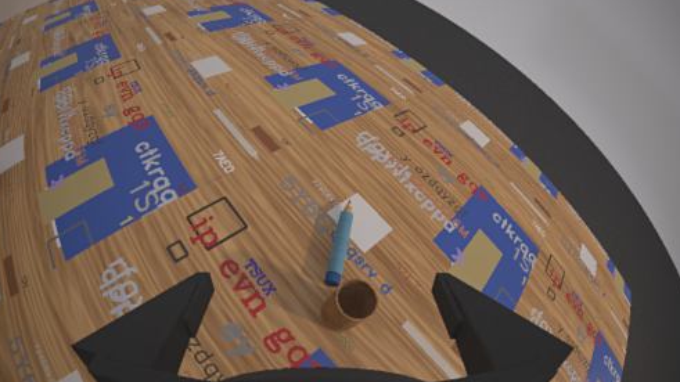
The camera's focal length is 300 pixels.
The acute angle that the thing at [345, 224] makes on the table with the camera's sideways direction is 79 degrees.
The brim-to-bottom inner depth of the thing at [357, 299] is 1.7 in.
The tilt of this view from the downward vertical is 41 degrees.
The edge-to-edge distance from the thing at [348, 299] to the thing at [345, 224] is 0.3 in.
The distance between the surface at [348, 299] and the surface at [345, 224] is 2.9 in.
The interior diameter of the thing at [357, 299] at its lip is 1.2 in.
